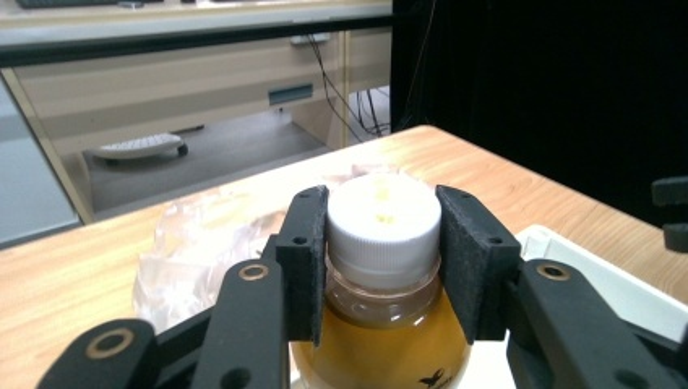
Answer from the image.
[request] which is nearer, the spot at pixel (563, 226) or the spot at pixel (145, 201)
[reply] Going with the spot at pixel (563, 226).
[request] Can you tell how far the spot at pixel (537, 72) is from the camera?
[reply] Depth: 1.26 metres.
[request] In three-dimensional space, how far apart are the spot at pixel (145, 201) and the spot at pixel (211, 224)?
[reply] Straight line: 1.39 metres.
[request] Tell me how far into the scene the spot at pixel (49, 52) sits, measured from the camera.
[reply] Its depth is about 0.81 metres.
